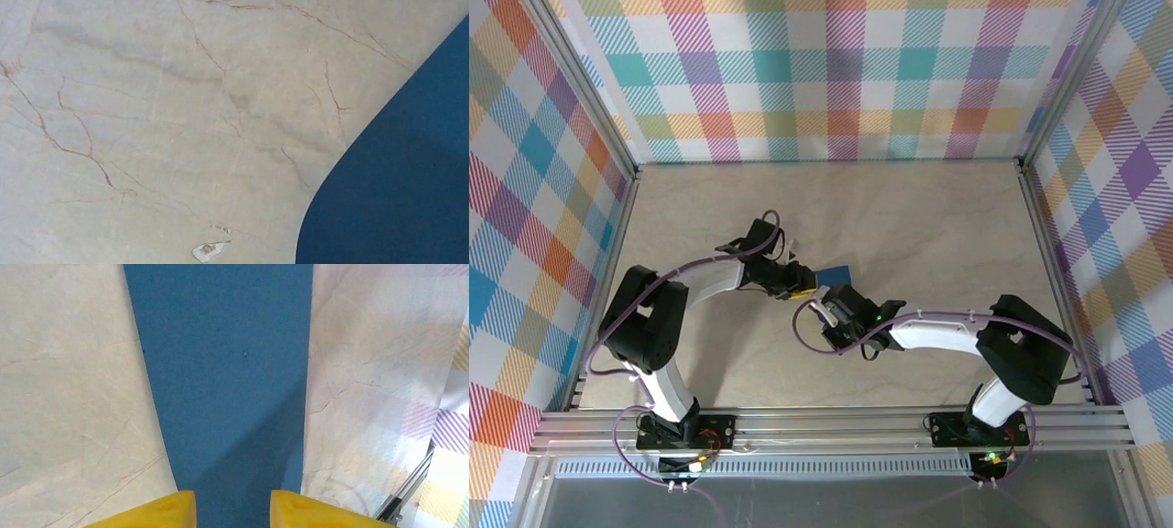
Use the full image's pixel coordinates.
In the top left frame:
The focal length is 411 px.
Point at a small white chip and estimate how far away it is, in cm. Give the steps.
Pixel: (208, 251)
Edges: (195, 257), (228, 241)
Size in the image = √((228 - 195)² + (257 - 241)²) = 37 px
Real size ≈ 1.1 cm
Distance from the camera = focal length · real size / size in the image = 411 · 1.1 / 37 = 12.2 cm
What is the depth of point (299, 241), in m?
0.126
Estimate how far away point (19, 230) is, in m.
0.126
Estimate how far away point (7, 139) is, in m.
0.130
